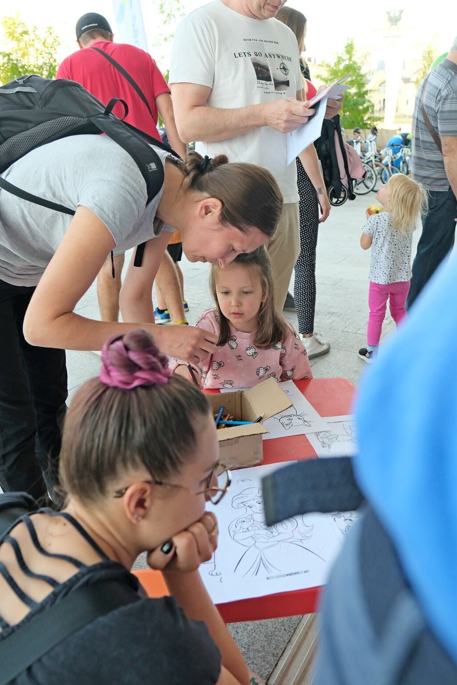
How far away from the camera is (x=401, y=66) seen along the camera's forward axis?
3454 cm

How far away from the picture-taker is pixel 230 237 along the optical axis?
4.70 ft

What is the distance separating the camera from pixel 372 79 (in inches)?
1317

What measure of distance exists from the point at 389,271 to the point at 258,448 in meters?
1.86

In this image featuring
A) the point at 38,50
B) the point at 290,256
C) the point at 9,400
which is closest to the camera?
the point at 9,400

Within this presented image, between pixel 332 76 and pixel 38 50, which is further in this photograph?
pixel 332 76

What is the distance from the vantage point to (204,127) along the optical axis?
202cm

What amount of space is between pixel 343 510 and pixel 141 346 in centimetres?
47

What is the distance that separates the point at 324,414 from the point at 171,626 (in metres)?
0.89

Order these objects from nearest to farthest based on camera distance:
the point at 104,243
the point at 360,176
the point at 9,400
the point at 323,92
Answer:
1. the point at 104,243
2. the point at 9,400
3. the point at 323,92
4. the point at 360,176

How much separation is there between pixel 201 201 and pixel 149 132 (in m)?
1.80

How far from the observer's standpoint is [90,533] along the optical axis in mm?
822

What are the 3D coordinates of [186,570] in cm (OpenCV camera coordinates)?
(-6, 34, 86)

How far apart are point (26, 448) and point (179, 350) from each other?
0.58m

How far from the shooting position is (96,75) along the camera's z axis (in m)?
2.86

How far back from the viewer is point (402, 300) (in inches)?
120

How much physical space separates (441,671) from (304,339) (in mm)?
2889

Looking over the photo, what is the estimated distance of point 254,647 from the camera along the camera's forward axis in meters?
1.50

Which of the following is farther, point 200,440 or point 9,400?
point 9,400

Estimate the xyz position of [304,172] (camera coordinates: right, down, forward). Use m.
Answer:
(0.40, -0.90, 2.95)

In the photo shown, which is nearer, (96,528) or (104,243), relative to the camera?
(96,528)

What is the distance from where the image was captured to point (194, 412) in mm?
847

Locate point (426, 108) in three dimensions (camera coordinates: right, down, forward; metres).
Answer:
(1.04, -1.24, 2.90)
